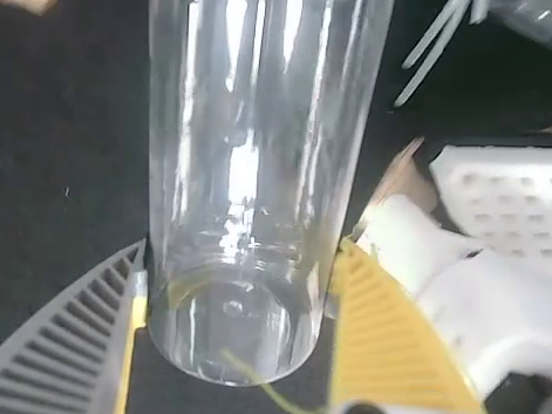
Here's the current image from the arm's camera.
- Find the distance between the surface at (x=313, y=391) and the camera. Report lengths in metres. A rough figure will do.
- about 0.27 m
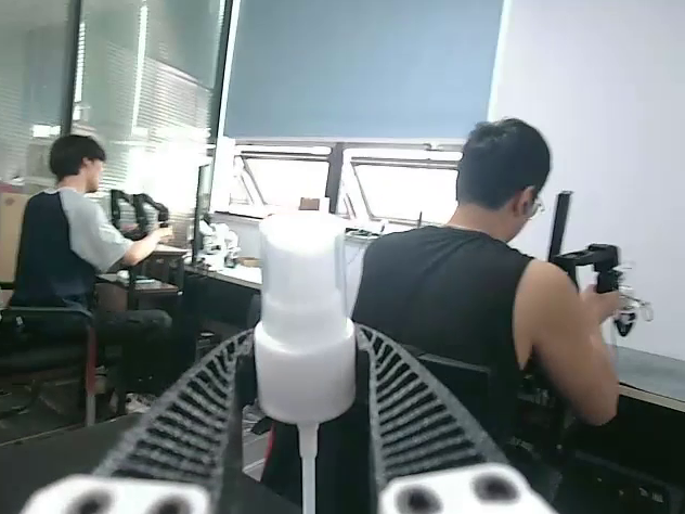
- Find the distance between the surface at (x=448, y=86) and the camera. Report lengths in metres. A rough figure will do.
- about 2.20 m
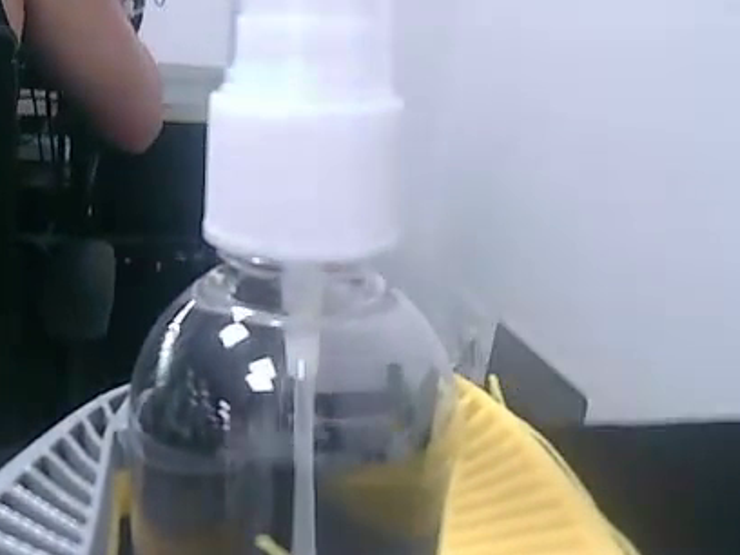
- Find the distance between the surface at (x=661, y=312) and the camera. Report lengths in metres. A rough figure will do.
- about 1.14 m
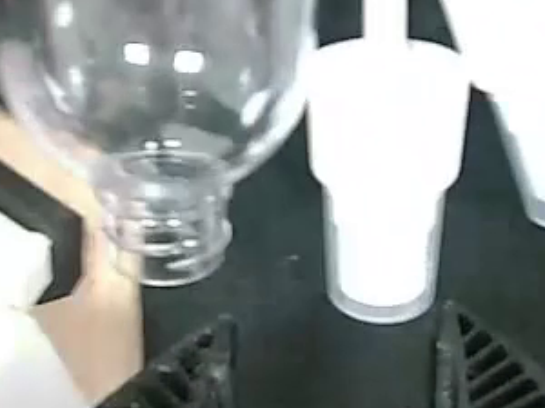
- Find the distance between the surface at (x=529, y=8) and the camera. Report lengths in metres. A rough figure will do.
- about 0.11 m
